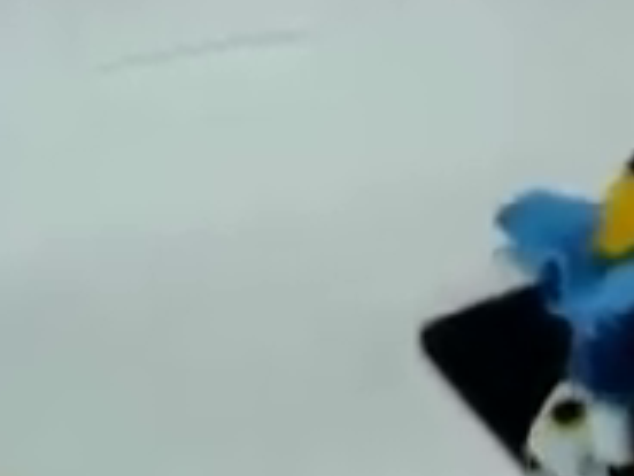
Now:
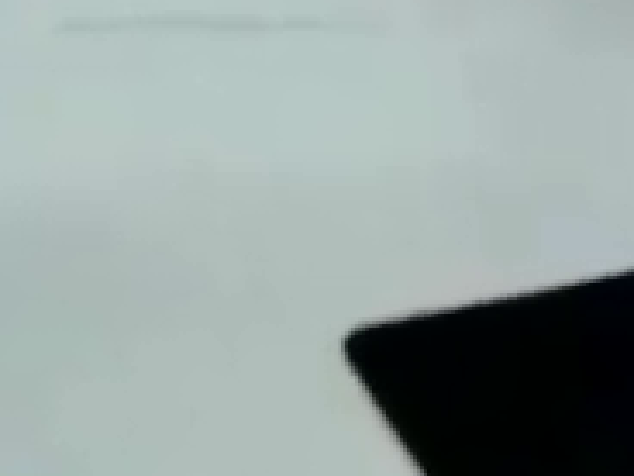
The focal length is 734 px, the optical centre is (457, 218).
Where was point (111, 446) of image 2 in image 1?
[211, 467]
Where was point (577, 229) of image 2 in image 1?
hidden
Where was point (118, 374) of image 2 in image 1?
[208, 398]
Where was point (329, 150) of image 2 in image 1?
[375, 148]
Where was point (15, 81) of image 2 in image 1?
[59, 128]
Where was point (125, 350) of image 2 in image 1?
[211, 374]
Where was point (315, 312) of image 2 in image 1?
[386, 310]
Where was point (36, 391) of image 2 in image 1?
[131, 426]
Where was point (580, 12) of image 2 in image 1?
out of view
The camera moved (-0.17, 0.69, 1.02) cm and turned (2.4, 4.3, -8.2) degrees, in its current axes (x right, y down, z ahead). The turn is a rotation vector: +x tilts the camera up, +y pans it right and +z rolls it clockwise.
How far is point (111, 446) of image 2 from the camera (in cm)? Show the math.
In image 1: (211, 467)
Lens distortion: too large to triangulate
Depth ≈ 20.7 cm
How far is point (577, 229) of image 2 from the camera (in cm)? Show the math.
In image 1: hidden, so can't triangulate
Depth ≈ 39.8 cm
